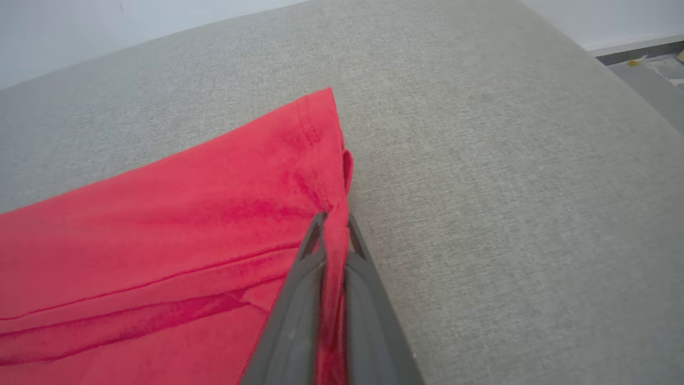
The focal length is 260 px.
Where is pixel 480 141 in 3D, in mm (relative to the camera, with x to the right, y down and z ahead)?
(81, -41, 151)

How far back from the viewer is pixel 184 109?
0.627 feet

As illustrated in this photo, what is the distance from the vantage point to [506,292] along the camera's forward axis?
11.3 centimetres

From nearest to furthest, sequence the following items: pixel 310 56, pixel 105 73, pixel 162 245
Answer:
pixel 162 245 → pixel 310 56 → pixel 105 73

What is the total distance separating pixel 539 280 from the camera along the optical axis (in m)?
0.113

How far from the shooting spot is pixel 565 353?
10.0 centimetres

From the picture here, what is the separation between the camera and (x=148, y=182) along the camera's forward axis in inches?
6.11

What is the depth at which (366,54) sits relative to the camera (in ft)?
0.669

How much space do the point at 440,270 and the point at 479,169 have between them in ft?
0.206

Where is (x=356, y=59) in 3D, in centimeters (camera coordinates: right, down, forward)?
(1.1, -11.9, 20.2)

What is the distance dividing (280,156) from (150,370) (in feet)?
0.395

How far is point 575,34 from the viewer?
0.505 metres

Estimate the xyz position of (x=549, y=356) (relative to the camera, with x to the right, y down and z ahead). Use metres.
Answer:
(0.082, 0.057, 0.100)

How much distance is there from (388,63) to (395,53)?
1.5cm

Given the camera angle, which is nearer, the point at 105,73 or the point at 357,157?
the point at 357,157

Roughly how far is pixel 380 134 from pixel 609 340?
0.475 feet

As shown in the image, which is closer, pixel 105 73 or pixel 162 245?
pixel 162 245

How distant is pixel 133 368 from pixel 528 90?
0.890ft

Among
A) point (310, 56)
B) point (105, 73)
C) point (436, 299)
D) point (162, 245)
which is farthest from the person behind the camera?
point (105, 73)

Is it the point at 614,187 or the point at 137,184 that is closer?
the point at 614,187

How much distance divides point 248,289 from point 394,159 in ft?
0.341

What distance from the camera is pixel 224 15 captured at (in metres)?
0.396

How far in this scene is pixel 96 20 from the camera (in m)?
0.368
